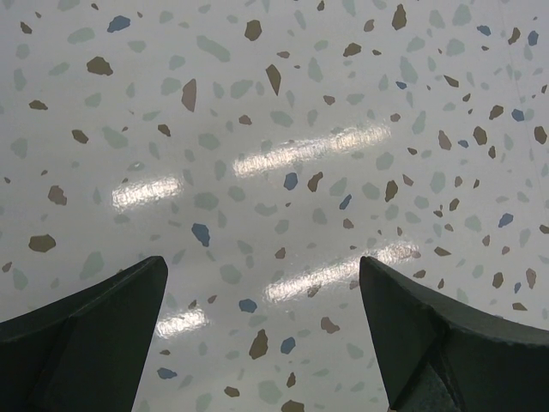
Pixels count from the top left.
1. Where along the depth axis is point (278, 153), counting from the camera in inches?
11.6
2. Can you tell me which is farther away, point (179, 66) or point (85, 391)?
point (179, 66)
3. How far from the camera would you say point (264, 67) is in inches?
11.5
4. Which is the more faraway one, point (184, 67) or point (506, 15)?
point (506, 15)
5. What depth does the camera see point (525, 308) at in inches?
13.3
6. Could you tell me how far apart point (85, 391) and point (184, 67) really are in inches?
10.1
